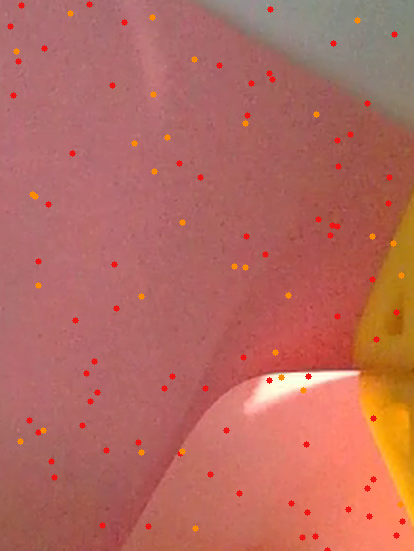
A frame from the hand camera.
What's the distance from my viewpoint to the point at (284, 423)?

Approx. 10.1 centimetres

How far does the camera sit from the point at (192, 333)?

Approx. 10.1 centimetres

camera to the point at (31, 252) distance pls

Approx. 10.1 centimetres

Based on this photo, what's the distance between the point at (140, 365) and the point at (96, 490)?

Approx. 2.1 centimetres

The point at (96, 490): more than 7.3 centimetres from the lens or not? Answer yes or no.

Yes

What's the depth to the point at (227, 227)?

Approx. 9.8 centimetres

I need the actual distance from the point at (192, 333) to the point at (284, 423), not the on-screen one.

Approx. 1.7 centimetres

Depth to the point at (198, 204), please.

Approx. 9.7 centimetres

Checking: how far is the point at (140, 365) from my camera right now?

Approx. 10.3 centimetres

